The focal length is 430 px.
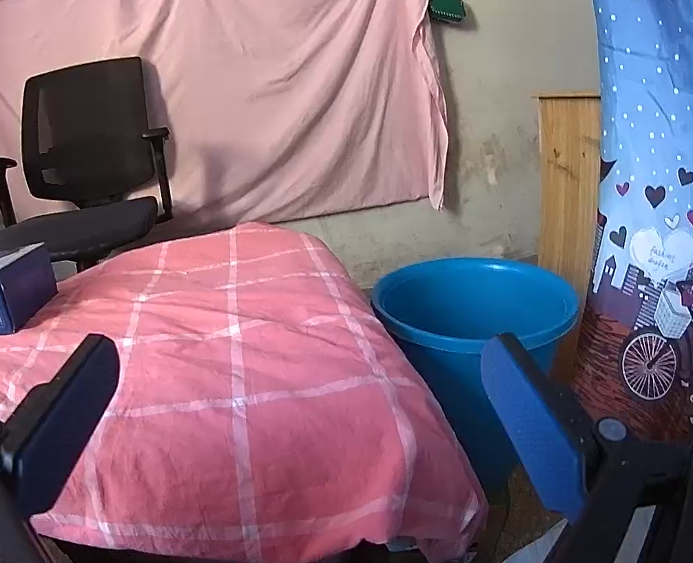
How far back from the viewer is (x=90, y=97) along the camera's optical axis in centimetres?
111.0

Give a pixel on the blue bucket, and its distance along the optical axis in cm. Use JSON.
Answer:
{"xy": [474, 304], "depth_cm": 63.3}

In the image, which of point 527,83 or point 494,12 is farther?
point 527,83

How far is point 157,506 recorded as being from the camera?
0.728ft

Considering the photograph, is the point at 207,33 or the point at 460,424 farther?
the point at 207,33

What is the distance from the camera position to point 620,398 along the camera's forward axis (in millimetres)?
504

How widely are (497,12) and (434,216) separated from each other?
3.026 feet

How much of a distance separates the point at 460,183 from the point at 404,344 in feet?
4.406

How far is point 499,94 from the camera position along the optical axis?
1556mm

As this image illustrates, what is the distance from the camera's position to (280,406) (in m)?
0.285

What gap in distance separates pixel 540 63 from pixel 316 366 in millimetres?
1816

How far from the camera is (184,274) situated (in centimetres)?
52.9

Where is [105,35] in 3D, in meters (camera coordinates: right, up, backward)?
(-0.828, 0.836, -1.106)

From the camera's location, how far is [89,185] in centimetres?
119.9

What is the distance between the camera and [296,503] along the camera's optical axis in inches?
9.07

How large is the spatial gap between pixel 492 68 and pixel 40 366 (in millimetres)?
1770

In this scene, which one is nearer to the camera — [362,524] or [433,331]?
[362,524]

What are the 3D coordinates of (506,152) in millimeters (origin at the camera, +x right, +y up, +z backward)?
(694, 521, -1651)
